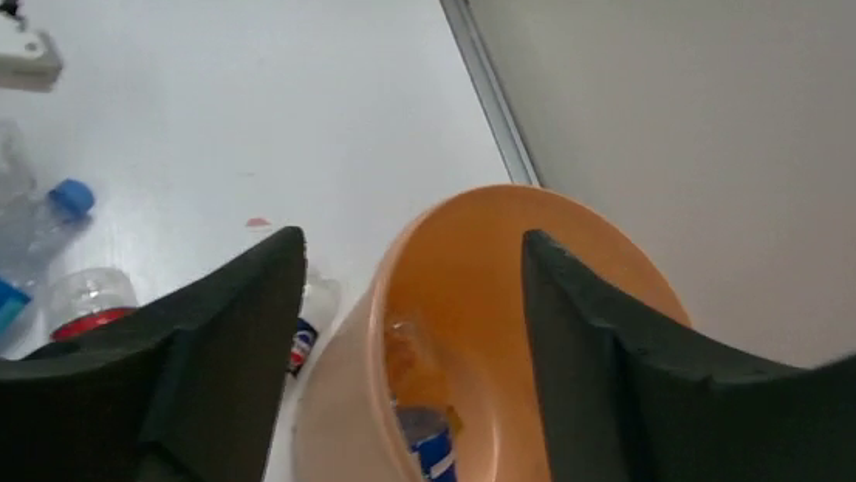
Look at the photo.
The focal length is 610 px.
Query: For the bin near (330,433), what's the left/right correction for the gripper (inches)?
Result: 2.4 inches left.
Query: How much does the wrist need to advance for the fingertips to be even with the bin near (330,433) (inches)?
Result: 1.4 inches.
